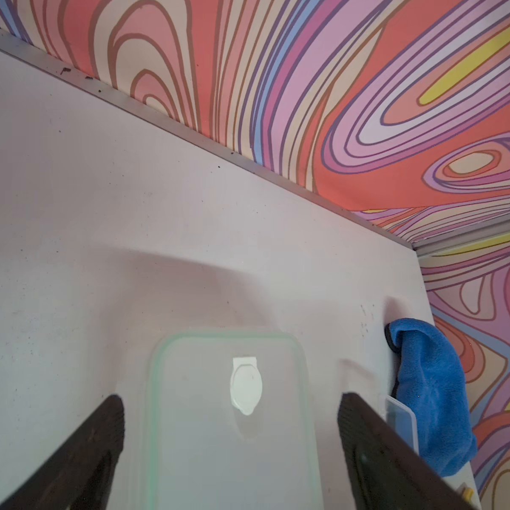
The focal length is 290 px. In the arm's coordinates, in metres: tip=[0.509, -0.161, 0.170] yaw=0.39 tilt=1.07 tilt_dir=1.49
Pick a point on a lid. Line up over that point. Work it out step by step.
Lid: at (231, 454)
Spot straight below the gripper: (97, 402)
Offset right in the picture ~ 0.120 m
Offset up in the picture ~ -0.041 m
Picture right, in the arm's axes = (cos(yaw), sin(yaw)) = (cos(0.39), sin(0.39)) = (0.925, 0.380)
Picture up, in the arm's axes = (-sin(yaw), cos(yaw)) = (-0.380, 0.925)
Move = offset right * picture right + offset up * picture up = 0.120 * (0.925, 0.380) + (-0.041) * (-0.380, 0.925) = (0.127, 0.008) m
Target = tip + move = (0.509, -0.161) + (0.127, 0.008) = (0.636, -0.153) m
Distance to move = sqrt(0.127**2 + 0.008**2) = 0.127 m
Already lined up (within 0.02 m)? 0.127 >= 0.02, so no
